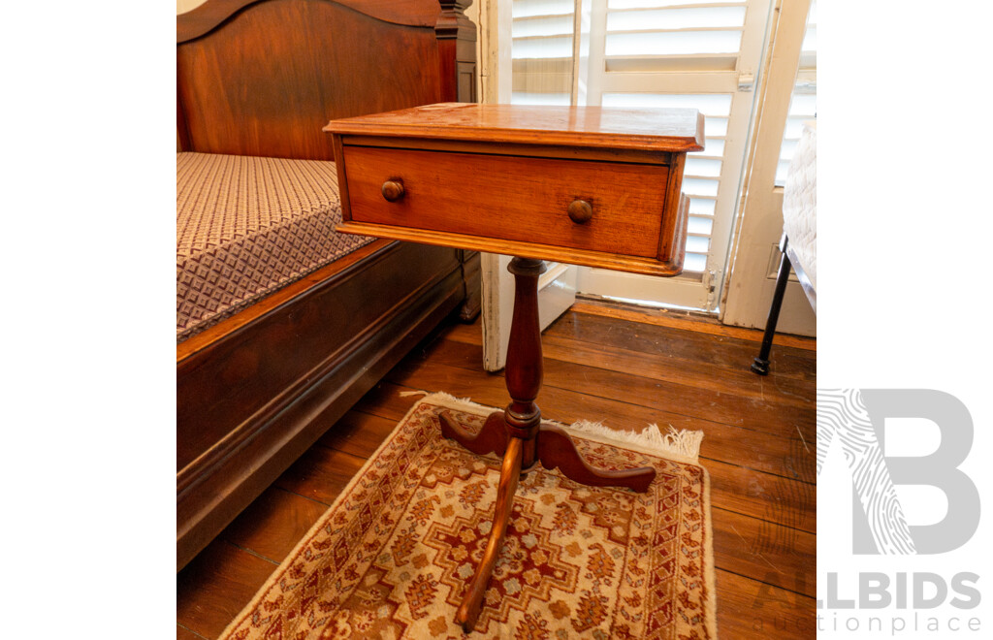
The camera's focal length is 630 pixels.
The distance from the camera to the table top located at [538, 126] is 0.805 m.
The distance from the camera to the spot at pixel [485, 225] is 0.841 m.
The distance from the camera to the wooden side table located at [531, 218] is 0.807 m.
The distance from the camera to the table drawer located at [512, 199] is 0.811 m.
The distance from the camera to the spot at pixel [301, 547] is 1.117 m.
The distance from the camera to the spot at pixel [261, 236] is 1.135 m.
